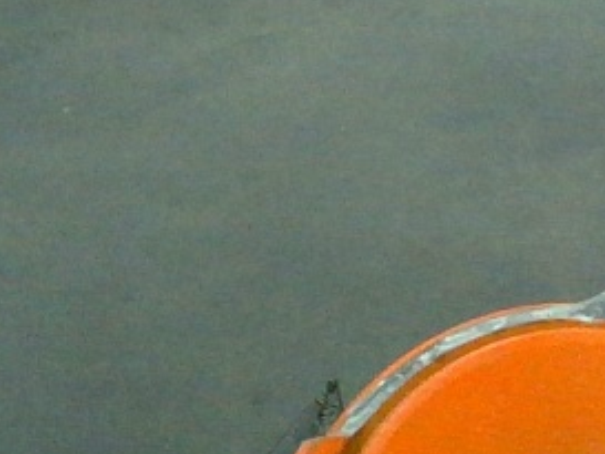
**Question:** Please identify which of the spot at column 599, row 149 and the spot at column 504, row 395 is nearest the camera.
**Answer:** the spot at column 504, row 395

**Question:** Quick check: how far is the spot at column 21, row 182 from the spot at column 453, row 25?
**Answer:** My estimate is 18.2 in.

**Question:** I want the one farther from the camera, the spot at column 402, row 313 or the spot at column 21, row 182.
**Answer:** The spot at column 21, row 182 lies farther out.

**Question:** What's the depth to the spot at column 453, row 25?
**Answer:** Its depth is about 35.2 in.

